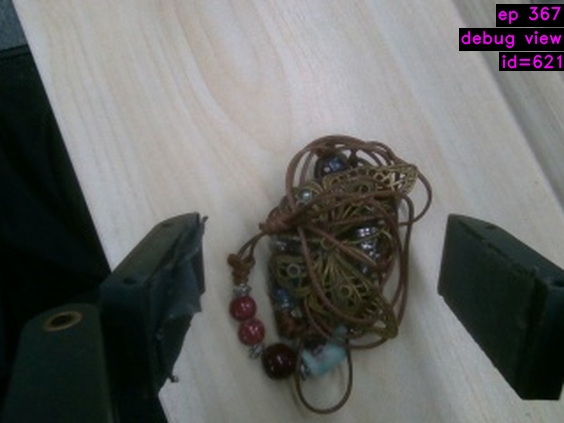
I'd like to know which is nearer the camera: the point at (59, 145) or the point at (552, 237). the point at (552, 237)
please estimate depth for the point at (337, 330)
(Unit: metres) approx. 0.106 m
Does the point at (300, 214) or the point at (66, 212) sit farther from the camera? the point at (66, 212)
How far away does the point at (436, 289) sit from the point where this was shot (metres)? approx. 0.117 m
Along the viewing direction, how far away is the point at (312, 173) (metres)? approx. 0.121 m
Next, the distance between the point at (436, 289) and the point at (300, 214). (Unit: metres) approx. 0.050 m
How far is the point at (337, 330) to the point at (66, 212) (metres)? approx. 0.179 m
